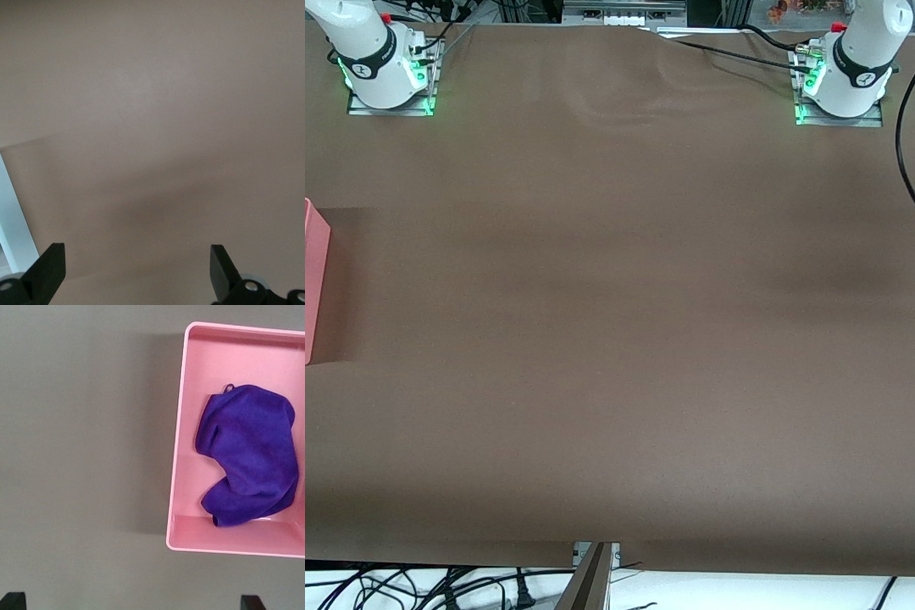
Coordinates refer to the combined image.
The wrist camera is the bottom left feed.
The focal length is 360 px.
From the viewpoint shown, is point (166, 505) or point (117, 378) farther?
point (166, 505)

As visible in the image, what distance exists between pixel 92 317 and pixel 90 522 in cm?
33.9

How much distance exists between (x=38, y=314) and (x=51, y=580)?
0.47 metres

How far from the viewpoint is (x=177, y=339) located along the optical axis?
0.55 m

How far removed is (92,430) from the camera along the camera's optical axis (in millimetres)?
596

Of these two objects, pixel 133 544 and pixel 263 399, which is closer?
pixel 263 399

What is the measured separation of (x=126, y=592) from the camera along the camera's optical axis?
69.2 centimetres

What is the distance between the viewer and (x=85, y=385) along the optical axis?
0.57m

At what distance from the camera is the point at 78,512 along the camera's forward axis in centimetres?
64.2

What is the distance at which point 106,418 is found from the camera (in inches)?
23.22

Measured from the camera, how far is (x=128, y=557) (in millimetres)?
669

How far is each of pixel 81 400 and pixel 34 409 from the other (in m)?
0.08

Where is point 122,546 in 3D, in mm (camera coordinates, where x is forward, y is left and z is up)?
(662, 55, -164)

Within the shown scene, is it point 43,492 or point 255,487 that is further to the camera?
point 43,492

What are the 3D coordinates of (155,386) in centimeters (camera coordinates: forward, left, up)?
(57.5, -0.5, 11.0)

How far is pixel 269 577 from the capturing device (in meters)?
0.68

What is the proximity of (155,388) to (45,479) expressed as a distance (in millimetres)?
243
